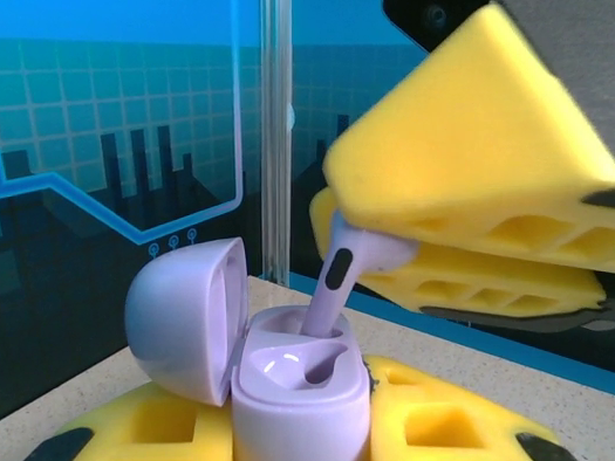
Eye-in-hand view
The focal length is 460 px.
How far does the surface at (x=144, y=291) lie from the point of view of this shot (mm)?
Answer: 62 millimeters
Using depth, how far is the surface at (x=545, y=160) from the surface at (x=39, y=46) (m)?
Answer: 0.538 meters
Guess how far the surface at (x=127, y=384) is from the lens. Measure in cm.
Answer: 56.4 centimeters
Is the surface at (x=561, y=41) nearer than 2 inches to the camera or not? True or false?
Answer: false
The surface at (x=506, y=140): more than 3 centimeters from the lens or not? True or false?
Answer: true
